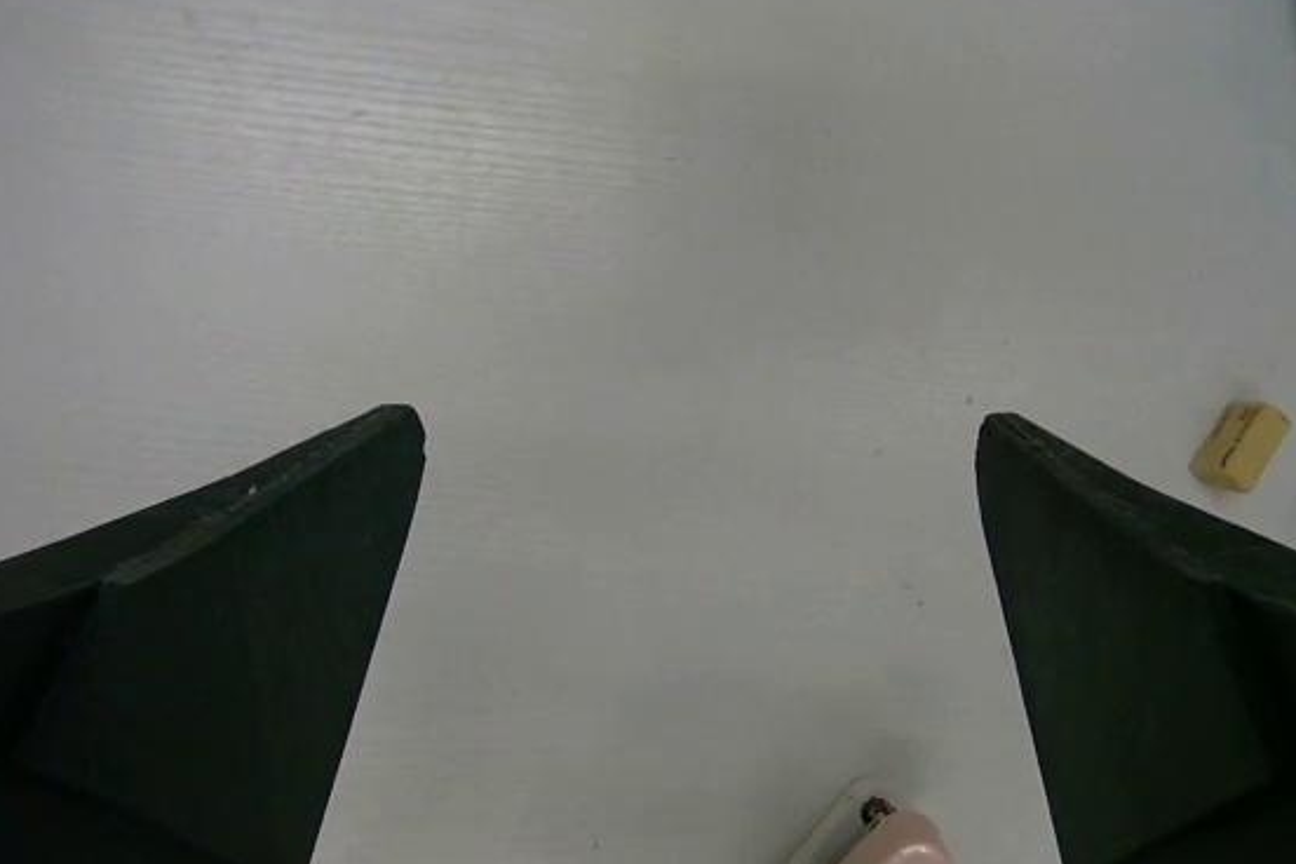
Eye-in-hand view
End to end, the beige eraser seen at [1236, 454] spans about 3.4 cm.
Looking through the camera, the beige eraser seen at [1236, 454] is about 32.7 cm away.
